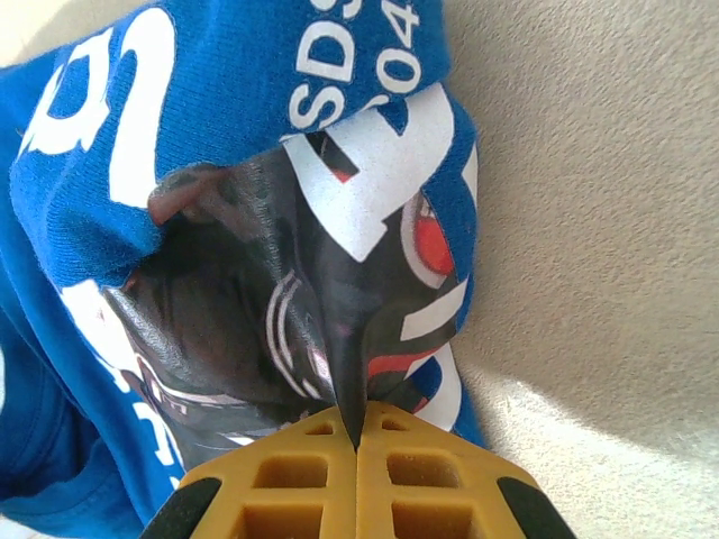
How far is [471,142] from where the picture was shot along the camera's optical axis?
72 millimetres

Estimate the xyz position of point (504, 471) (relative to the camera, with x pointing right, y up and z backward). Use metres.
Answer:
(0.022, -0.030, -0.066)

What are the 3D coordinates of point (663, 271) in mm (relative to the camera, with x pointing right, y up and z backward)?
(49, -1, -70)

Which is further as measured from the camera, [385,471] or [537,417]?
[537,417]

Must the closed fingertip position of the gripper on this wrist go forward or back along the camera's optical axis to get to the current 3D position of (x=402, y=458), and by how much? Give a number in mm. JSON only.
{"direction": "back", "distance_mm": 22}

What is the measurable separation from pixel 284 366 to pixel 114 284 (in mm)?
35

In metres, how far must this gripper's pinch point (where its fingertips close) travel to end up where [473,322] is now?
0.033

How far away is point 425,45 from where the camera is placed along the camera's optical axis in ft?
0.219

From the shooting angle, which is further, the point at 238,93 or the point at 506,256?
the point at 506,256

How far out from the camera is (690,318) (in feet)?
0.229

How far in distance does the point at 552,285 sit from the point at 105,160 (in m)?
0.080

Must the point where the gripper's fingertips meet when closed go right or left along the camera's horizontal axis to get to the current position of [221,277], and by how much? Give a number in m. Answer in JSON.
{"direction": "left", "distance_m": 0.026}

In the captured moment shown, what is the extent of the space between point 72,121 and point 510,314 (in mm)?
88

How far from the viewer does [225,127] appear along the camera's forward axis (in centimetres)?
6.3

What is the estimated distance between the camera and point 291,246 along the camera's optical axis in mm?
76

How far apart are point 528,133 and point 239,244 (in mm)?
54

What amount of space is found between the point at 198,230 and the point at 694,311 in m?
0.083

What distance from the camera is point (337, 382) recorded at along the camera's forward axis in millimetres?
78

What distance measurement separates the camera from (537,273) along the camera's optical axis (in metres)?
0.084

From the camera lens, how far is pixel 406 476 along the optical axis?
7.3 centimetres

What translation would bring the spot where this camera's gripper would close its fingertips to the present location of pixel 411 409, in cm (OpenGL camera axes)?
(1.1, 0.3, -0.1)

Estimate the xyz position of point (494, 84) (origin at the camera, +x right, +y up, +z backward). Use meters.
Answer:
(0.024, 0.032, -0.078)

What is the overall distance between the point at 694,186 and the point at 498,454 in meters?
0.070

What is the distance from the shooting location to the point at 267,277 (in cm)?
8.1

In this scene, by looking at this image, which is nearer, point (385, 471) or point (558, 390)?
point (385, 471)
